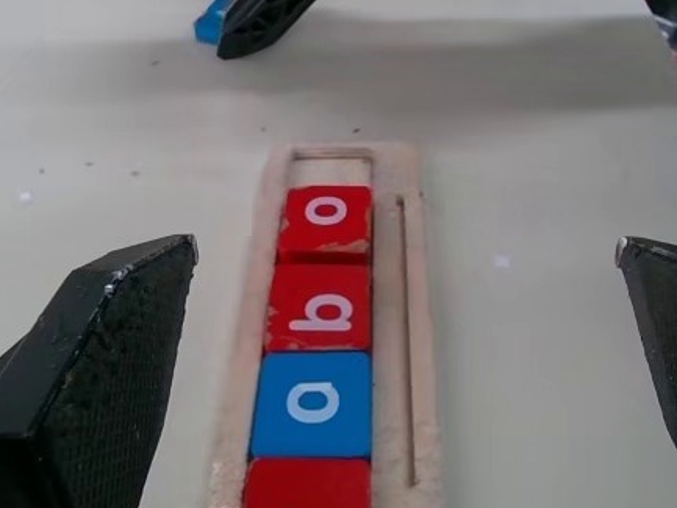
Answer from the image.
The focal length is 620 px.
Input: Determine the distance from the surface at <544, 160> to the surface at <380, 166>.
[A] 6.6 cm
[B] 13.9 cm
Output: [A] 6.6 cm
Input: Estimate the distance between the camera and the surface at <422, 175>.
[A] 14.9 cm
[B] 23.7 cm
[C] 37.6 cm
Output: [B] 23.7 cm
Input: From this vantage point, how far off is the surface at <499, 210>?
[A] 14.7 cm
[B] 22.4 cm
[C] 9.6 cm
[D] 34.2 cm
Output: [B] 22.4 cm
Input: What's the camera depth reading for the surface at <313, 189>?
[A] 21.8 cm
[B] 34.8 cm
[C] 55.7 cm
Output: [A] 21.8 cm
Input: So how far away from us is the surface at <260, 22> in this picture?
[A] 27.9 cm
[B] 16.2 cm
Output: [A] 27.9 cm
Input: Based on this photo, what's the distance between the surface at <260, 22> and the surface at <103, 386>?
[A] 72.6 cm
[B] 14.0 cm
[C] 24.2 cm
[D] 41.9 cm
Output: [C] 24.2 cm
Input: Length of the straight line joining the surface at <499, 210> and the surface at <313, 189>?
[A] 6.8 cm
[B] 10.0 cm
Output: [A] 6.8 cm
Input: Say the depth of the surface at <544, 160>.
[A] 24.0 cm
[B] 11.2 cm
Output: [A] 24.0 cm
